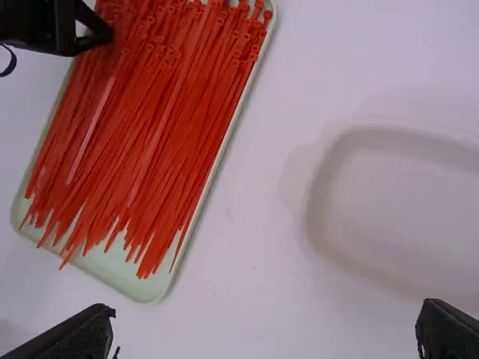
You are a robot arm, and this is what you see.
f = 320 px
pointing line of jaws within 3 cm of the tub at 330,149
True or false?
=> False.
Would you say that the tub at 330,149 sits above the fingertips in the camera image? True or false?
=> True.
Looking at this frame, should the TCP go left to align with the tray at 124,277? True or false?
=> True.
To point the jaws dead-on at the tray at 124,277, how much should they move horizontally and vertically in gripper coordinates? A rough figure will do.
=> 16 cm to the left, 17 cm down.
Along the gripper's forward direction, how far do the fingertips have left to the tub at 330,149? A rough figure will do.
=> 21 cm.
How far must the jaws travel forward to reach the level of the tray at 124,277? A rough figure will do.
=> 22 cm.
